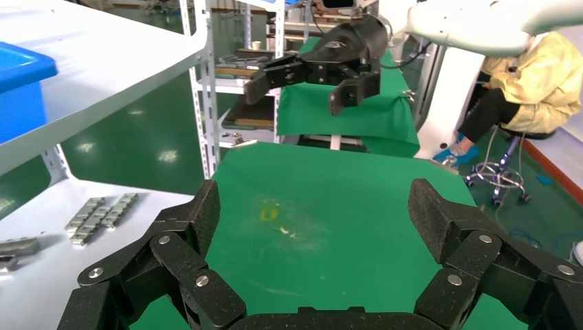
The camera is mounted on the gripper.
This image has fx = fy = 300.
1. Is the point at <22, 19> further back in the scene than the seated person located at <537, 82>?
no
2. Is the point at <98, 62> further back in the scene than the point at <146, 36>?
no
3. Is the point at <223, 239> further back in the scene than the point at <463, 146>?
no
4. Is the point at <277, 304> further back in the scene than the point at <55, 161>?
no
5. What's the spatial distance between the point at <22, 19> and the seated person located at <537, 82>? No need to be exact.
189 centimetres
